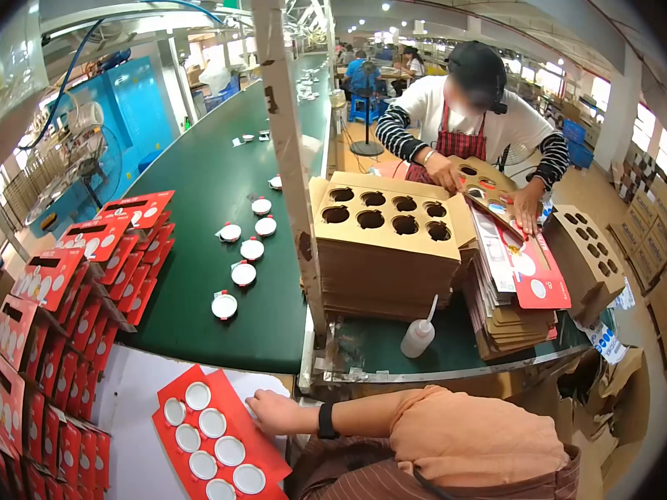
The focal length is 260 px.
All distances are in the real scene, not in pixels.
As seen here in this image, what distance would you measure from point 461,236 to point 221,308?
0.64 m

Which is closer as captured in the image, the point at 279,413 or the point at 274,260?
the point at 279,413

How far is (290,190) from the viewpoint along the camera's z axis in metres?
0.32

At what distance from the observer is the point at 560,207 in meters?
0.69

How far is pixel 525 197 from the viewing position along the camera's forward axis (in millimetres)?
590

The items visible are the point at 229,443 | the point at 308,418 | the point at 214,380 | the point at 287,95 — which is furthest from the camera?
the point at 214,380

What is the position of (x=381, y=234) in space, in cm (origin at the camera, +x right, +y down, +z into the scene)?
(9.7, -3.1, 51.0)

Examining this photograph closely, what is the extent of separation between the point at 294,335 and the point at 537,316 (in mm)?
618

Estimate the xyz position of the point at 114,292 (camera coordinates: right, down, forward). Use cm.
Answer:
(-60.3, 11.2, 51.1)

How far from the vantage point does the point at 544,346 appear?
1.754ft

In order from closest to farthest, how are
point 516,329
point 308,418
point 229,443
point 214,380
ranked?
point 308,418 < point 229,443 < point 516,329 < point 214,380

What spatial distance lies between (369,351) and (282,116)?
0.55 metres

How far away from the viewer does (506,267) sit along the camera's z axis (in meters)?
0.49

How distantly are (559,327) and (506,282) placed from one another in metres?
0.40

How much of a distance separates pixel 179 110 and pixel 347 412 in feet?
14.16

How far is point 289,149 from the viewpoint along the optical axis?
0.907ft

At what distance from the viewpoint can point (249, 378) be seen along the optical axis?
1.752 ft

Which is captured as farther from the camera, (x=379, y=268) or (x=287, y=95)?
(x=379, y=268)

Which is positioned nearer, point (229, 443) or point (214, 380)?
point (229, 443)

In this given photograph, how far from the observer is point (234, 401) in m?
0.47

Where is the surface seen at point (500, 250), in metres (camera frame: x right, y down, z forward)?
(0.400, -0.002, 0.521)

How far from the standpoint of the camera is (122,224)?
0.53 metres

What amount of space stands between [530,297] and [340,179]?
0.55 metres
